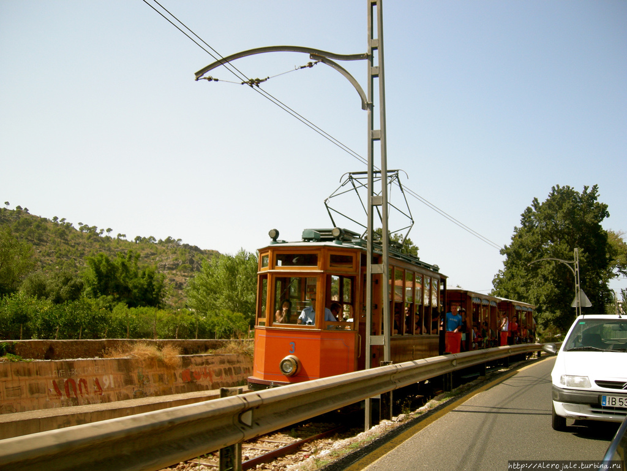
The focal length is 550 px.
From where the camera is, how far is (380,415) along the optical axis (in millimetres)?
7816

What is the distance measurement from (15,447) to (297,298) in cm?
781

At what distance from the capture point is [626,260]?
72688 mm

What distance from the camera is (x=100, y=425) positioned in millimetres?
2912

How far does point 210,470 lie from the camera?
25.4 ft

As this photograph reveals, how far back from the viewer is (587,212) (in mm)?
49906

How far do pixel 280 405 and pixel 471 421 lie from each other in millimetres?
3600

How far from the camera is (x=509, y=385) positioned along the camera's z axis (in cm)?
1156

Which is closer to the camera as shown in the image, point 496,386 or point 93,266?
point 496,386

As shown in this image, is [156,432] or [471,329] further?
[471,329]

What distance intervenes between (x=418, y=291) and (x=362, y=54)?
5633 mm

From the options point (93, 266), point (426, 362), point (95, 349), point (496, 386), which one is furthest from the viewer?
point (93, 266)

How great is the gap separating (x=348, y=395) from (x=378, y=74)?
5.76 m

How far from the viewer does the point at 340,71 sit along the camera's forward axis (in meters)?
9.55

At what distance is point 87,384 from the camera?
13930mm

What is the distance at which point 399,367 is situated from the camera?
7.42 m

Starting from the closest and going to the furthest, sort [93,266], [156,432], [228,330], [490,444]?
[156,432]
[490,444]
[228,330]
[93,266]

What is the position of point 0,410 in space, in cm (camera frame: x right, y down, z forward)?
(-680, 380, 1190)

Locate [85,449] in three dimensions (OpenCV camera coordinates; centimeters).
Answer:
(-117, 110, 282)

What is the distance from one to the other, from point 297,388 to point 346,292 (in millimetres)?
5599

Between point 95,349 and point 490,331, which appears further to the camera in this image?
point 490,331

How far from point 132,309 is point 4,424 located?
19786mm

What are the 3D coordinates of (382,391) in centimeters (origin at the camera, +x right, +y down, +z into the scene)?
(86, 196, 688)
